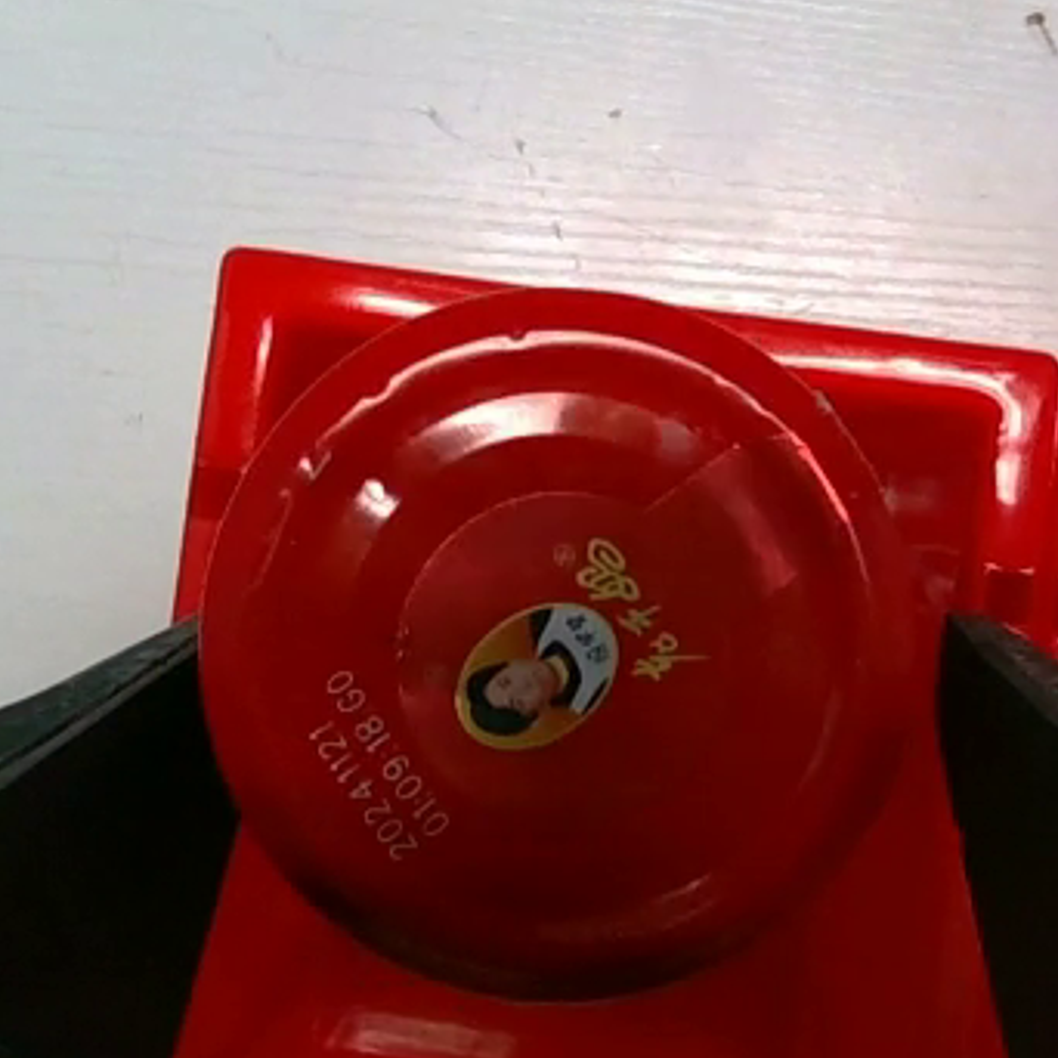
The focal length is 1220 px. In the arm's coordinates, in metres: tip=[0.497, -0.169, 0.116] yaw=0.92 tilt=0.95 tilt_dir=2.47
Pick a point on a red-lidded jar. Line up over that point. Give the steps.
Red-lidded jar: at (561, 694)
Going straight down, the gripper lands at: (594, 634)
Gap right in the image ≈ -0.003 m
Gap up in the image ≈ -0.004 m
Image right, in the arm's axes = (cos(yaw), sin(yaw)) = (cos(0.92), sin(0.92)) = (0.606, 0.796)
Image up, in the arm's axes = (-sin(yaw), cos(yaw)) = (-0.796, 0.606)
Move = gap right * image right + gap up * image up = -0.003 * (0.606, 0.796) + (-0.004) * (-0.796, 0.606) = (0.001, -0.005) m
Goal = tip + move = (0.497, -0.169) + (0.001, -0.005) = (0.498, -0.174) m
Length of the move = sqrt(0.001^2 + (-0.005)^2) = 0.005 m
Lined up already (within 0.02 m)? 0.005 < 0.02, so yes
